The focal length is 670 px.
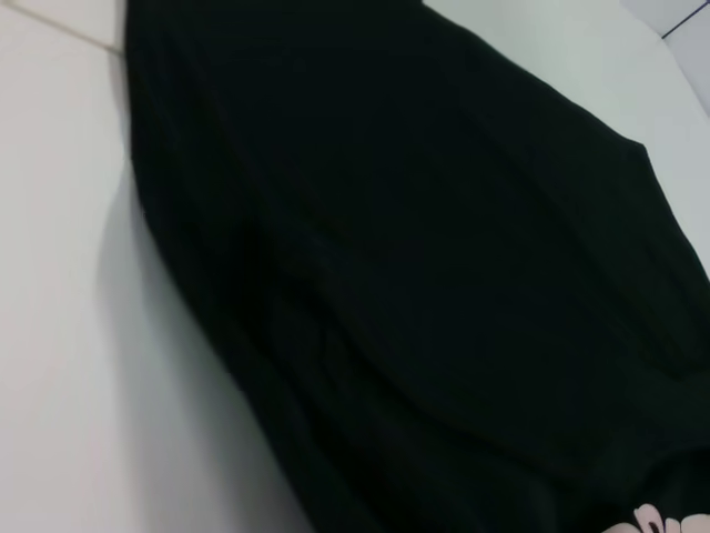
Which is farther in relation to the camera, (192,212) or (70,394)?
(192,212)

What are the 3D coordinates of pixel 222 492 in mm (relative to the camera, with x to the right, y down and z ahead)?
(-39, 69, 211)

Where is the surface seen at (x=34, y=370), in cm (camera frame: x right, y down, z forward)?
(-8.9, 2.8, 19.4)

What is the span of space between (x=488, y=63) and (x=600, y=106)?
0.215 m

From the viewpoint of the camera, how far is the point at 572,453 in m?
0.326

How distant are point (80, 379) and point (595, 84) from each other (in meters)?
0.638

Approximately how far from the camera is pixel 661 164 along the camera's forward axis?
2.321 feet

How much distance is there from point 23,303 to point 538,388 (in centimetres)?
24.3

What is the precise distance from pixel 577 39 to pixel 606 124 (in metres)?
0.174

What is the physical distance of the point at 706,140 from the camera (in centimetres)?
89.7

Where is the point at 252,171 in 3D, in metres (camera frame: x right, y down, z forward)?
(-0.040, -0.042, 0.284)

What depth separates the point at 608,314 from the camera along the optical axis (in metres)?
0.432

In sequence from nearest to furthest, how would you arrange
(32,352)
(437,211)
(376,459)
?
(32,352) < (376,459) < (437,211)

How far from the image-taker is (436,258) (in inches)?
13.76

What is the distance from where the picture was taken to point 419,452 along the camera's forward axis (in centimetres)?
25.7

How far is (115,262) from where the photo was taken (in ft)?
0.752

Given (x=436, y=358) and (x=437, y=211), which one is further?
(x=437, y=211)

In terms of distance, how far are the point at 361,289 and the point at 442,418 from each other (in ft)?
0.204

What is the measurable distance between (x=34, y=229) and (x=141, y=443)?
0.250 ft

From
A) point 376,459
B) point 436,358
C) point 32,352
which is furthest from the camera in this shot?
point 436,358

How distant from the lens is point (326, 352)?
0.833 feet

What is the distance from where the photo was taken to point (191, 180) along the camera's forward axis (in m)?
0.262

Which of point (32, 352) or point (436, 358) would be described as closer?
point (32, 352)
